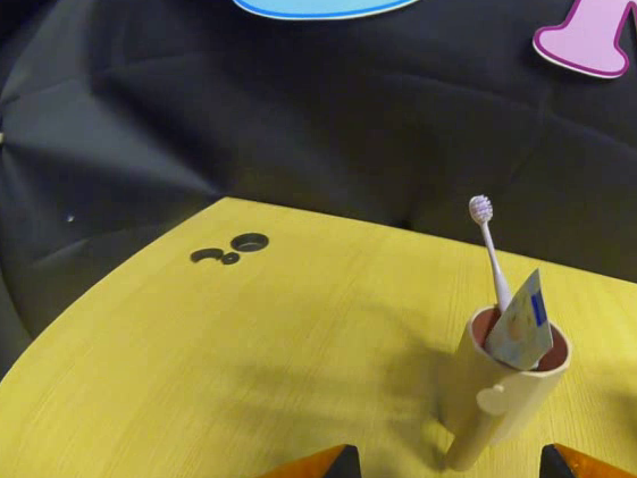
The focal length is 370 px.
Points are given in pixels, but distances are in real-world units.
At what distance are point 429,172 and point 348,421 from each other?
361 mm

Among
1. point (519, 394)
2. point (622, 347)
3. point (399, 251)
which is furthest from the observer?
point (399, 251)

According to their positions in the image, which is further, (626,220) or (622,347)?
(626,220)

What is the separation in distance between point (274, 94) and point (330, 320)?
34.3cm

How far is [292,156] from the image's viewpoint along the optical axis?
0.524 metres

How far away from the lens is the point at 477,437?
157 millimetres

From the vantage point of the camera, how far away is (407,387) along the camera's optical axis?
0.268m

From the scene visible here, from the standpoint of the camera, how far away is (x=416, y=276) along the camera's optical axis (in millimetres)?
426

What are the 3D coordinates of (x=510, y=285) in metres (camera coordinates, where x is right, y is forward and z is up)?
(0.246, 0.418, -0.065)

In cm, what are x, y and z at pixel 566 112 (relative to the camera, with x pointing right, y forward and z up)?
(26.5, 33.2, 18.4)

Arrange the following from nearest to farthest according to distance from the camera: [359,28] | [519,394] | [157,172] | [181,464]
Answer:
[519,394] < [181,464] < [359,28] < [157,172]

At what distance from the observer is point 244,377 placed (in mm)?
282

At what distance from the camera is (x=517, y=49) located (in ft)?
1.033

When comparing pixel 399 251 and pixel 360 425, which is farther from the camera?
pixel 399 251

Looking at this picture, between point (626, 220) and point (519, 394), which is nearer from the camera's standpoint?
point (519, 394)

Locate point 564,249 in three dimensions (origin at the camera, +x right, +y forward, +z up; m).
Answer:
(0.348, 0.435, -0.007)

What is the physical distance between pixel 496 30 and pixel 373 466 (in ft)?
1.579

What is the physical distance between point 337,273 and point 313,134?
21.8 cm

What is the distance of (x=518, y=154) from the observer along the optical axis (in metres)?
0.393

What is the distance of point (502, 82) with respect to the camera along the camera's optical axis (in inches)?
13.63

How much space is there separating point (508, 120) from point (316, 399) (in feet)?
1.287

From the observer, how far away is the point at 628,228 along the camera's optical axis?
1.221 feet

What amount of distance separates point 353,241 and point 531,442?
1.204 ft
